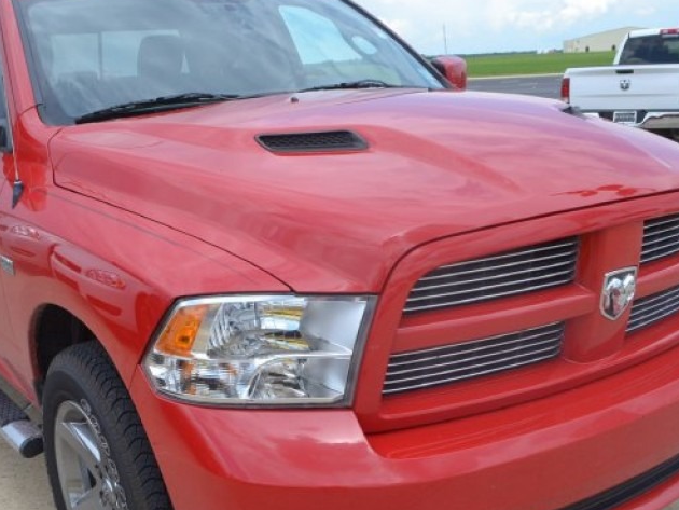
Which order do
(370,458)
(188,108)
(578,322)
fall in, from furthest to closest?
(188,108), (578,322), (370,458)

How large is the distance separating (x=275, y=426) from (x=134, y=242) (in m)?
0.62

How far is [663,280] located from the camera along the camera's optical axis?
2394 millimetres

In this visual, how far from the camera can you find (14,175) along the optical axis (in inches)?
113

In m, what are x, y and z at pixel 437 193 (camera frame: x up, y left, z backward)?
(0.14, -0.22, -2.10)

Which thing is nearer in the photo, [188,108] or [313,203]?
[313,203]

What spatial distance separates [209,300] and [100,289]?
1.26 feet

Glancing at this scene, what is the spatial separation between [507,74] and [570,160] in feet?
190

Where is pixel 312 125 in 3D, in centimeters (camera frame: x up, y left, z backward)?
(35, 8, -253)

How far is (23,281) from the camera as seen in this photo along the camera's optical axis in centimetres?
268

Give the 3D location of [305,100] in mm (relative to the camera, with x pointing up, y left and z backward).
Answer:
(497, 111, -2987)

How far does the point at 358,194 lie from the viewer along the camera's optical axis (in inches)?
82.1

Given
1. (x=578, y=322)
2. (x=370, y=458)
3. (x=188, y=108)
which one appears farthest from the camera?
(x=188, y=108)

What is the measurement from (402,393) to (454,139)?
0.73 metres

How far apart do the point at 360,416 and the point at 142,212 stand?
79cm

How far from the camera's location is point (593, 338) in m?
2.21

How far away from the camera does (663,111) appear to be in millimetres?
11785

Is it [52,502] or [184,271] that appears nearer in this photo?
[184,271]

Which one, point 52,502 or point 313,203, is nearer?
point 313,203

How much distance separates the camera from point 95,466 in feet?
8.06

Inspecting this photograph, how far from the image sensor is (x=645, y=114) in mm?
11826

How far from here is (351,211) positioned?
6.61ft

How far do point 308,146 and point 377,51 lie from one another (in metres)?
1.54
